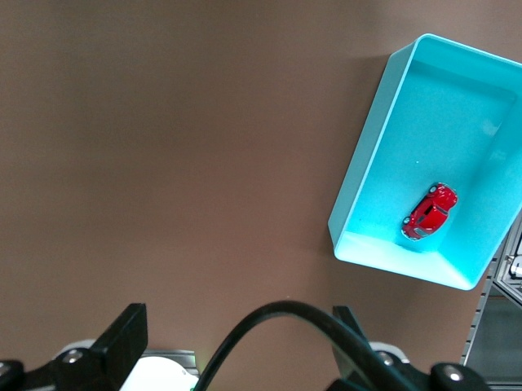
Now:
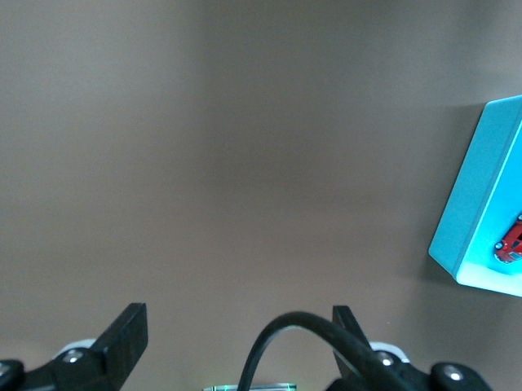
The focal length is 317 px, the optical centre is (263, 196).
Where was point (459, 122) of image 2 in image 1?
[359, 79]
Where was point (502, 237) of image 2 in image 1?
[411, 211]
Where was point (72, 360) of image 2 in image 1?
on the gripper
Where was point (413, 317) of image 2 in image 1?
[314, 291]
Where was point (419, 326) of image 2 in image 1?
[321, 300]
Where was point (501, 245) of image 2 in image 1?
[408, 220]
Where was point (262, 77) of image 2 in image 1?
[126, 20]
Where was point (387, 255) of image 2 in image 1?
[283, 225]
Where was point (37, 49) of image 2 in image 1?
out of view
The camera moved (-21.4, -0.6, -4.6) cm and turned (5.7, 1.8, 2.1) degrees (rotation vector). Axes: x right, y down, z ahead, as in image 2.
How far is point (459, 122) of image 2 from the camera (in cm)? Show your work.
Match in image 1: (359, 79)
Lens distortion: small
Without the rotation = (359, 79) rotated by (-5.7, -1.8, -2.1) degrees = (342, 111)
Disparity in x = 342 - 459 = -117 px
Pixels from centre = 342 - 263 = 79 px
Depth = (focal length · move right - pixels from centre · move ahead) / disparity = (317 · (-21.4) - 79 · (-4.6)) / (-117) = (-6783.8 - (-363.4)) / (-117) = -6420.4 / (-117) = 54.9 cm
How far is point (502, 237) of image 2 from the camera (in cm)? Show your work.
Match in image 1: (411, 211)
Lens distortion: small
Without the rotation = (411, 211) rotated by (-5.7, -1.8, -2.1) degrees = (401, 237)
Disparity in x = 401 - 502 = -101 px
Pixels from centre = 401 - 263 = 138 px
Depth = (focal length · move right - pixels from centre · move ahead) / disparity = (317 · (-21.4) - 138 · (-4.6)) / (-101) = (-6783.8 - (-634.8)) / (-101) = -6149 / (-101) = 60.9 cm
